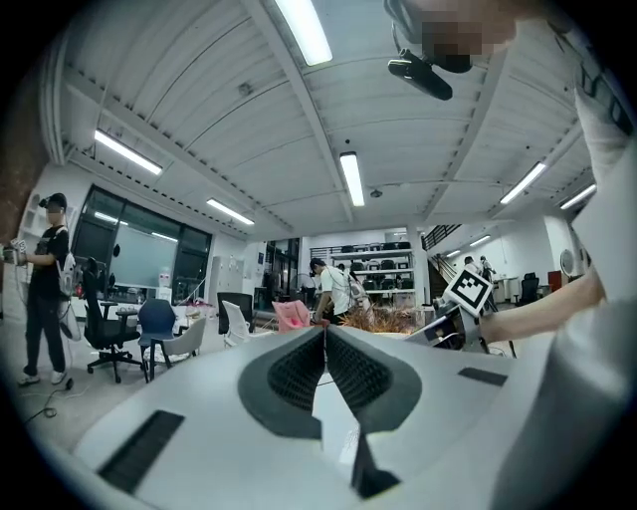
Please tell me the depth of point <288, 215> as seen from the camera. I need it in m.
3.74 m
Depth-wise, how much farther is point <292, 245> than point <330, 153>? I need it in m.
3.49 m
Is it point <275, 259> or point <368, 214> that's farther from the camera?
point <275, 259>
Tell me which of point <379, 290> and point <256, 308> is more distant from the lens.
point <256, 308>
